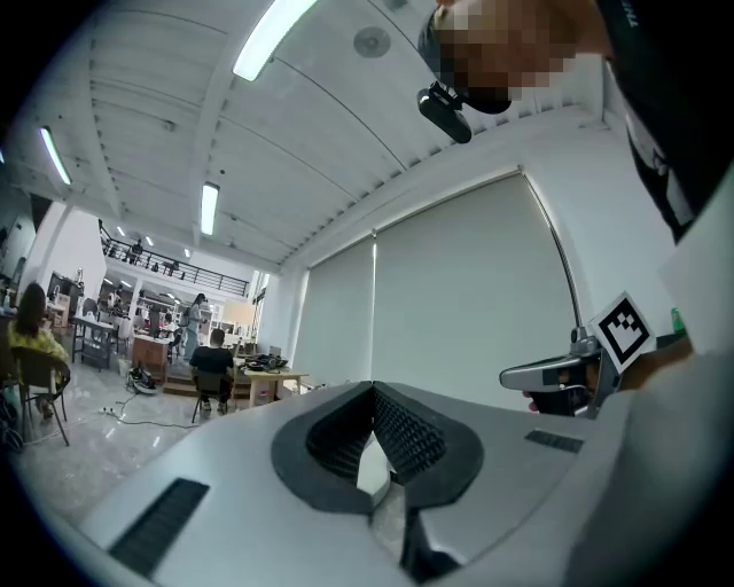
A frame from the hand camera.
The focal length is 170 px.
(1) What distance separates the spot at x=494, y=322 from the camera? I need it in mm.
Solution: approx. 1040mm
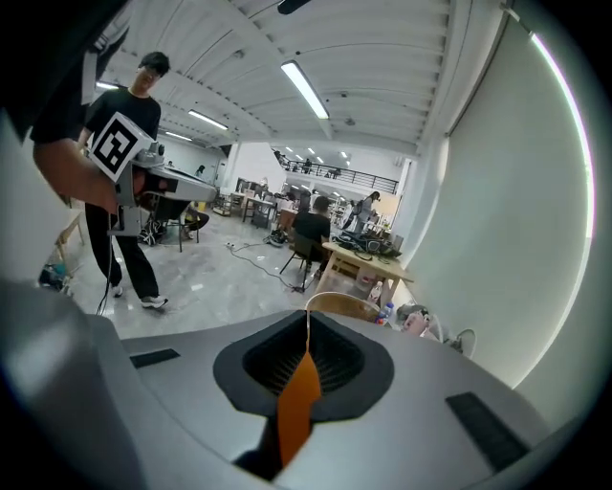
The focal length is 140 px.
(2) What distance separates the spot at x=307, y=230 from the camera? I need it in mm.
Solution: approx. 1630mm
